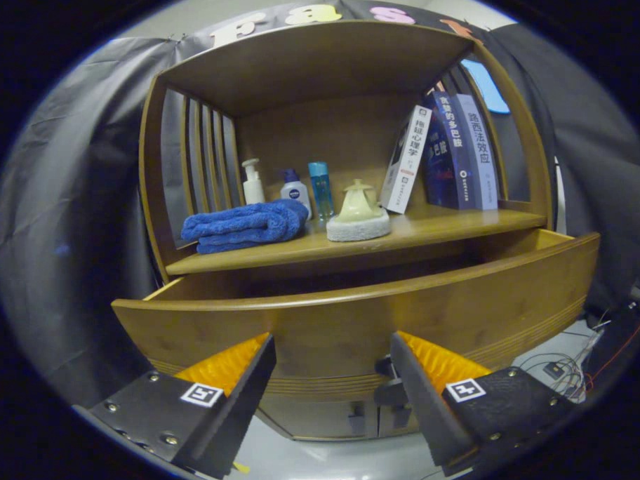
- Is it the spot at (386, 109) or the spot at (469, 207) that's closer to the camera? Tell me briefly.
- I'd say the spot at (469, 207).
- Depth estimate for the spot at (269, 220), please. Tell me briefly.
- 29.4 centimetres.
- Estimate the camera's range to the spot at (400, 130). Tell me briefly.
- About 48.8 centimetres.
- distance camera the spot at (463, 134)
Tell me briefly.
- 30.5 centimetres from the camera.
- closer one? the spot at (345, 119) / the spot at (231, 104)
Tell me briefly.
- The spot at (231, 104), I think.
